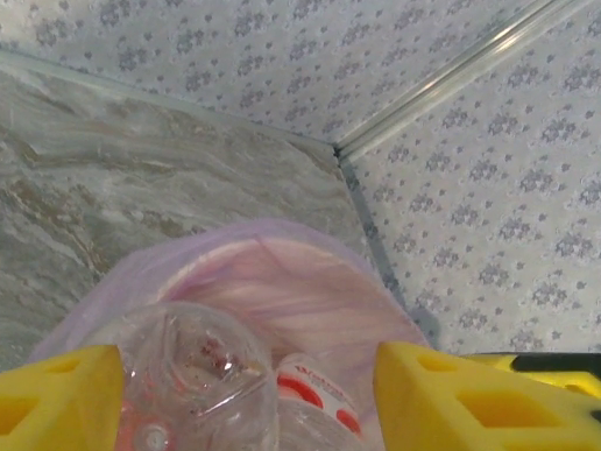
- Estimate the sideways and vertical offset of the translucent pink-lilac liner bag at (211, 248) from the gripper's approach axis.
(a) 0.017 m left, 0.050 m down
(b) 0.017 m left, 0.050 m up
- a
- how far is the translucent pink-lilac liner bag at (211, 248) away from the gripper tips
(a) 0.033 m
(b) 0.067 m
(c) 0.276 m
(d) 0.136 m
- d
